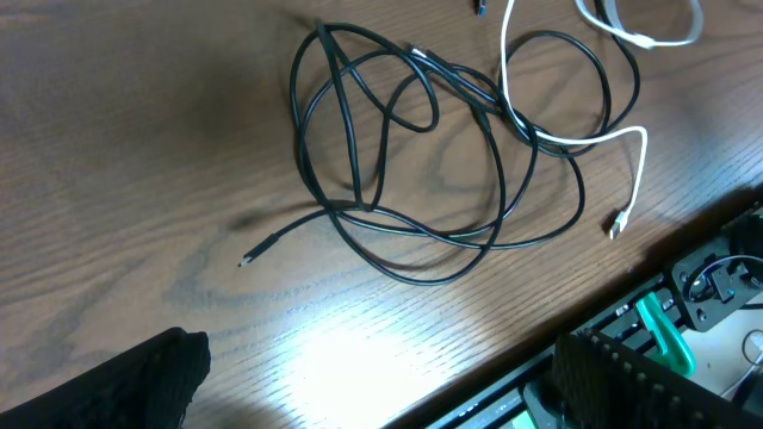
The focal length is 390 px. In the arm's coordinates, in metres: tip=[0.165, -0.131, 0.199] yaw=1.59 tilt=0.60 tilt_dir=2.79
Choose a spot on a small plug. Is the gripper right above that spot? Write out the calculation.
Small plug: at (621, 222)
Going straight down, the gripper lands at: (317, 283)
Offset right in the picture ≈ 0.280 m
Offset up in the picture ≈ 0.054 m
Picture right, in the arm's axes = (cos(yaw), sin(yaw)) = (cos(1.59), sin(1.59)) = (-0.019, 1.000)
Picture up, in the arm's axes = (-sin(yaw), cos(yaw)) = (-1.000, -0.019)
Move = offset right × picture right + offset up × picture up = 0.280 × (-0.019, 1.000) + 0.054 × (-1.000, -0.019) = (-0.059, 0.279) m
Goal = tip + move = (0.165, -0.131) + (-0.059, 0.279) = (0.106, 0.148) m
Distance to move = √((-0.059)² + 0.279²) = 0.285 m
Lined up (within 0.02 m)? 0.285 ≥ 0.02, so no
